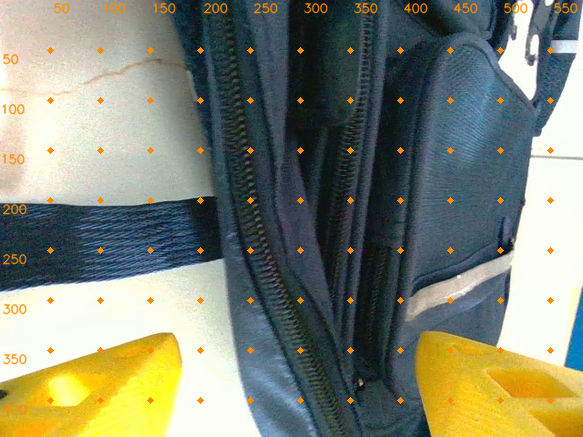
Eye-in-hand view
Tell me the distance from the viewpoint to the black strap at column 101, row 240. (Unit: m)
~0.112 meters
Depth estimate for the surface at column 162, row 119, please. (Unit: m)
~0.127 meters
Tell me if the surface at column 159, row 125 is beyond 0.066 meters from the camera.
yep
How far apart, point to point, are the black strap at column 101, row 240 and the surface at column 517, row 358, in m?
~0.116 meters
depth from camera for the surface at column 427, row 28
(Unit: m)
~0.156 meters
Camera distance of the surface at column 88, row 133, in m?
~0.110 meters
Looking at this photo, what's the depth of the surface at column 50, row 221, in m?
~0.103 meters
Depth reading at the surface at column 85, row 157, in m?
~0.110 meters
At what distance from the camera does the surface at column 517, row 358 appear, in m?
~0.074 meters
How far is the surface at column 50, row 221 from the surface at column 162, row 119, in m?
~0.049 meters
